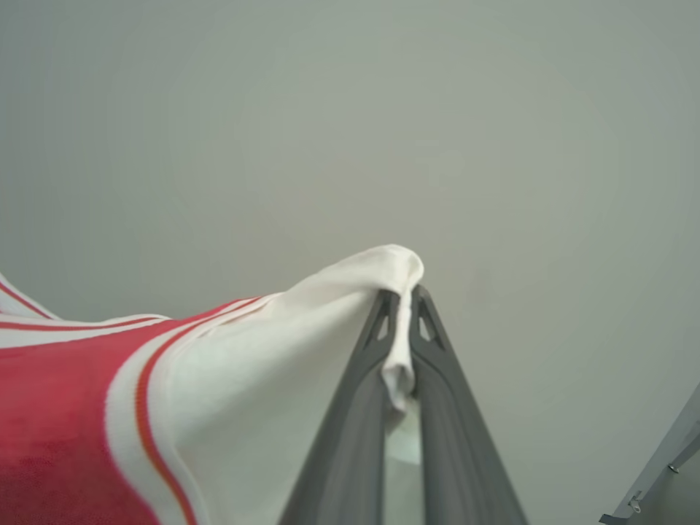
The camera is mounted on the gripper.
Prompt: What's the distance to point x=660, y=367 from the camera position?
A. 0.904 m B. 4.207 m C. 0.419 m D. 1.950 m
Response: C

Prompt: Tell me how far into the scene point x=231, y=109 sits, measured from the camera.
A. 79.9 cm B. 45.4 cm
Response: B

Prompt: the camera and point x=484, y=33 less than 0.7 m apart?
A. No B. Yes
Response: B

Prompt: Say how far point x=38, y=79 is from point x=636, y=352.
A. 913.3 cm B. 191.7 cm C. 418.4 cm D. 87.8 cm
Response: D

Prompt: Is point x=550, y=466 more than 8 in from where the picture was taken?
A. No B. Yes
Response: B

